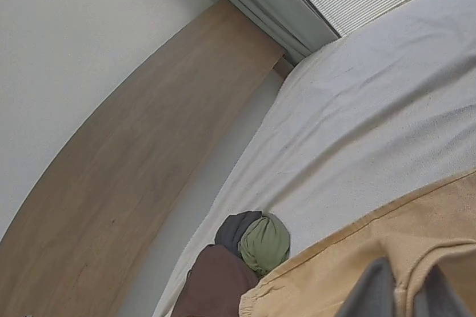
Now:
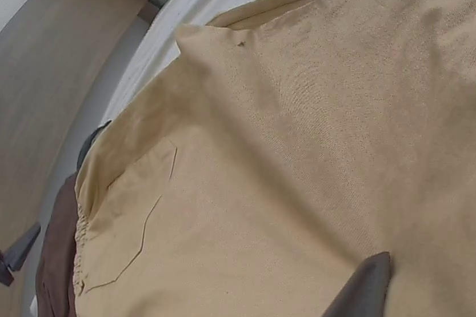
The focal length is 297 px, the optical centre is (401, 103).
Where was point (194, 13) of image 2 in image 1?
[353, 134]
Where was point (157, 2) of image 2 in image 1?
[290, 59]
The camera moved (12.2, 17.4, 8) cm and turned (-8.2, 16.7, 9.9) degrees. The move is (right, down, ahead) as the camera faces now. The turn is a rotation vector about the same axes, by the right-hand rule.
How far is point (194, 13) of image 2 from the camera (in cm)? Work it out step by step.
Same point in image 1: (353, 134)
Lens distortion: too large to triangulate
Depth ≈ 46.6 cm
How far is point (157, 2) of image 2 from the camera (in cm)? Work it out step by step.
Same point in image 1: (290, 59)
Lens distortion: too large to triangulate
Depth ≈ 103.8 cm
